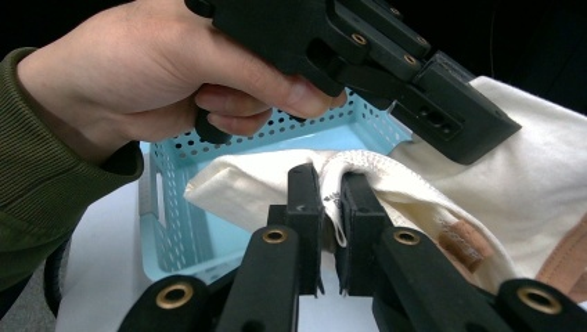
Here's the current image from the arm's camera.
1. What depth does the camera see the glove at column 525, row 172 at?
It's roughly 95 millimeters from the lens.
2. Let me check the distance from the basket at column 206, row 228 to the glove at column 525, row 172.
Roughly 304 millimeters.
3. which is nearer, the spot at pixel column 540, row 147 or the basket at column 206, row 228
the spot at pixel column 540, row 147
